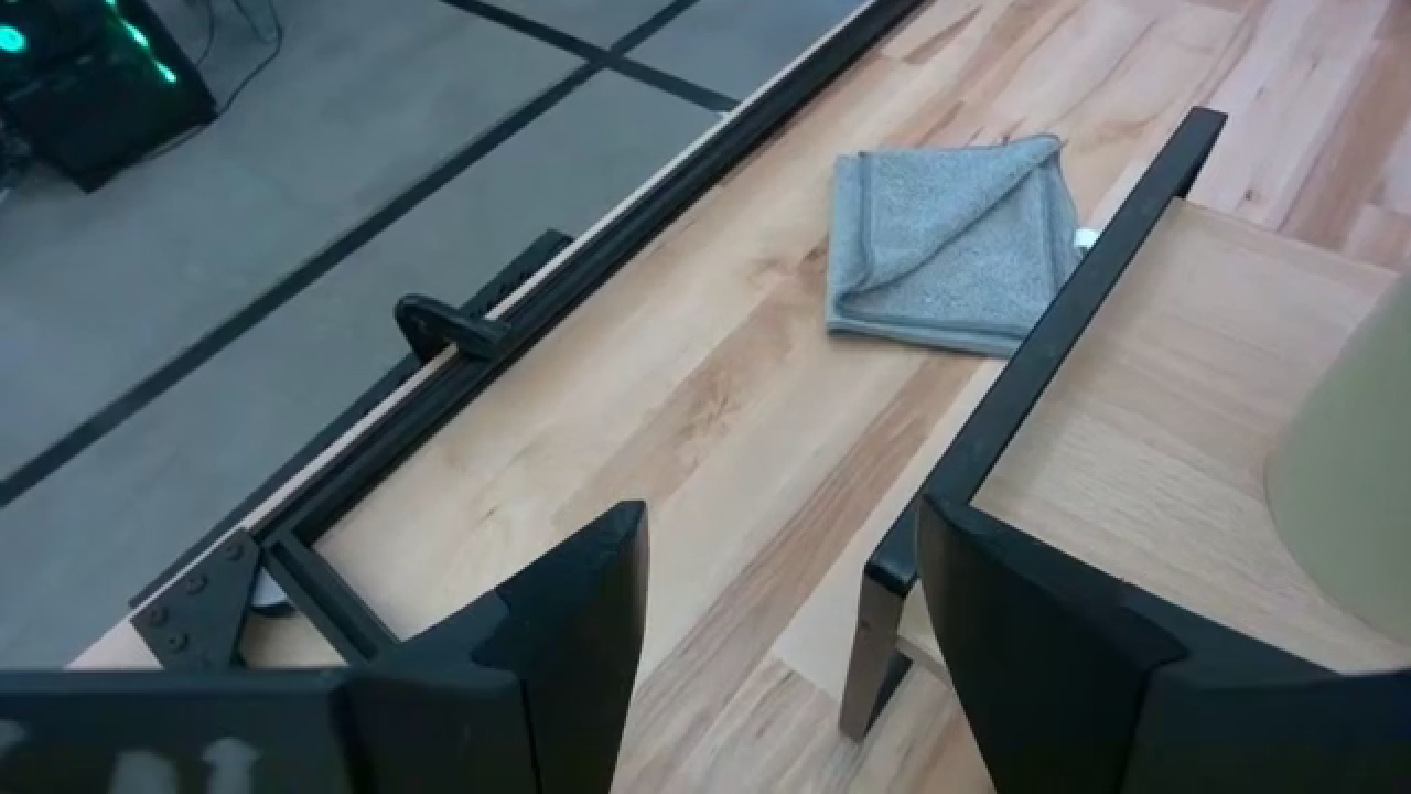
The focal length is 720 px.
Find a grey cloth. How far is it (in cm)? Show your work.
Location: (953, 256)
Edges: (830, 244), (1072, 244)
Size in the image = 1072 - 830 = 242 px
Real size: about 14.6 cm
Depth = focal length * real size / size in the image = 720 * 14.6 / 242 = 43.4 cm
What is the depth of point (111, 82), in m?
2.017
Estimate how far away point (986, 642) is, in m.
0.083
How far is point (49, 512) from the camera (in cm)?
143.7
